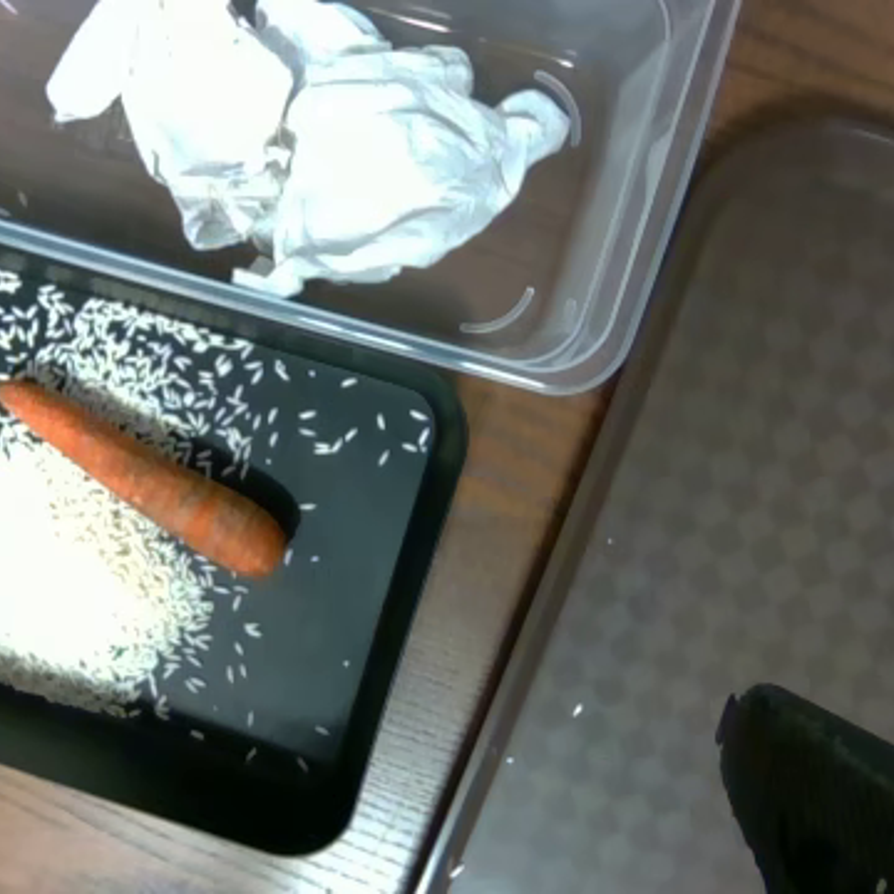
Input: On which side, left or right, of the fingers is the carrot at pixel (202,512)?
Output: I'm going with left.
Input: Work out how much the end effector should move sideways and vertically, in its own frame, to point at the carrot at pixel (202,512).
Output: Shift 5.1 centimetres to the left and 8.2 centimetres down.
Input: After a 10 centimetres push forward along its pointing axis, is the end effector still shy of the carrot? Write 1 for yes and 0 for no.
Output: 1
